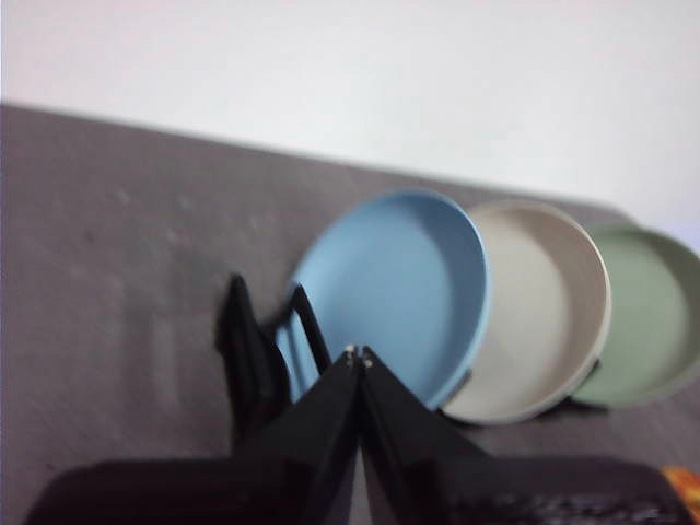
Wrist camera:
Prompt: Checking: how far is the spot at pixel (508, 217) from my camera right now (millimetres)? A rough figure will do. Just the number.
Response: 467

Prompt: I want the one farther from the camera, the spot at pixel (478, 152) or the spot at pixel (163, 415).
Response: spot at pixel (478, 152)

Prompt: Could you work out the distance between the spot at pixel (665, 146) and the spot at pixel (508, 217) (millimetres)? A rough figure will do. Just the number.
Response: 812

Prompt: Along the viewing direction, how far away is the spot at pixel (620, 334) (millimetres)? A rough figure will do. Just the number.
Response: 508

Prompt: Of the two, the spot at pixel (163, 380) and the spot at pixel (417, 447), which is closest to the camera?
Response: spot at pixel (417, 447)

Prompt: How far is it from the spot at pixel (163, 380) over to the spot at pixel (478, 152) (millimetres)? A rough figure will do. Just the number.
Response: 734

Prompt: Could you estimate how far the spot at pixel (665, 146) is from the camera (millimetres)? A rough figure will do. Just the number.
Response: 1062

